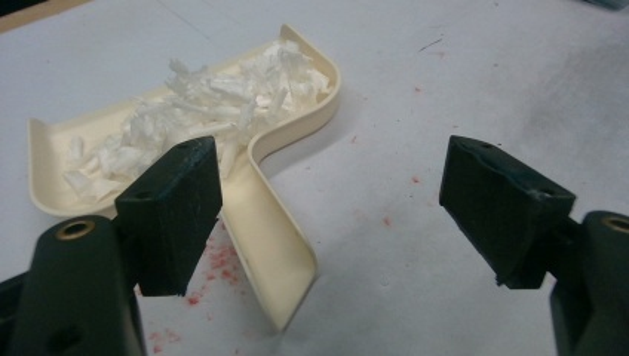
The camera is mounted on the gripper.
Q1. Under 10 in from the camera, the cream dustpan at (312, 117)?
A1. yes

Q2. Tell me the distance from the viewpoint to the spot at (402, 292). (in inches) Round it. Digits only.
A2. 5

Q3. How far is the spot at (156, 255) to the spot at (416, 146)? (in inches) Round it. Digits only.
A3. 6

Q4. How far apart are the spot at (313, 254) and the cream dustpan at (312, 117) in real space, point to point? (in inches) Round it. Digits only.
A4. 3

